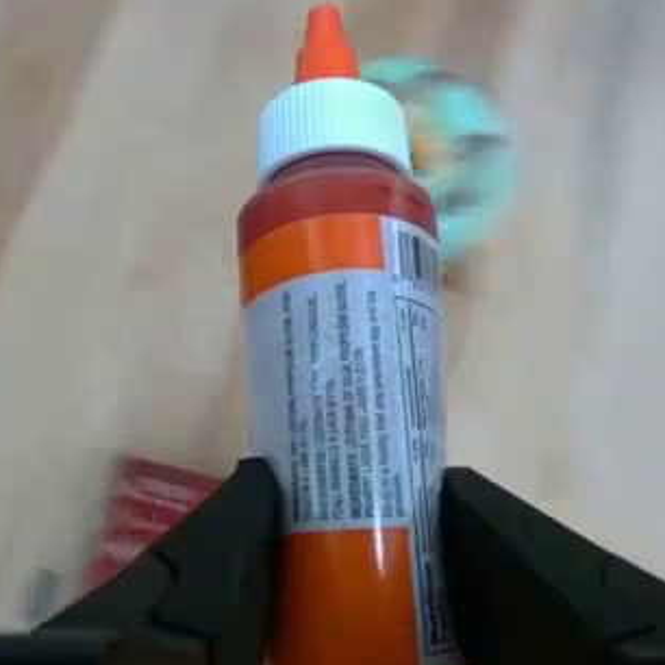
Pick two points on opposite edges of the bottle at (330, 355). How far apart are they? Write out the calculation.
Physical size ≈ 3.0 cm
Opposite edges: (246, 361), (441, 349)
Size in pixels = √((441 − 246)² + (361 − 349)²) = 195 px
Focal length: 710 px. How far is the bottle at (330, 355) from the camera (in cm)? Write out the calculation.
Depth = focal length × physical size ÷ size in pixels = 710 × 3.0 ÷ 195 = 10.9 cm
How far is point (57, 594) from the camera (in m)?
0.222
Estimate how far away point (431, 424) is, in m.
0.103
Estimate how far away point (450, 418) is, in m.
0.251
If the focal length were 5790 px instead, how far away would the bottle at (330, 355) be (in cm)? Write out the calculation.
Depth = focal length × physical size ÷ size in pixels = 5790 × 3.0 ÷ 195 = 89.1 cm
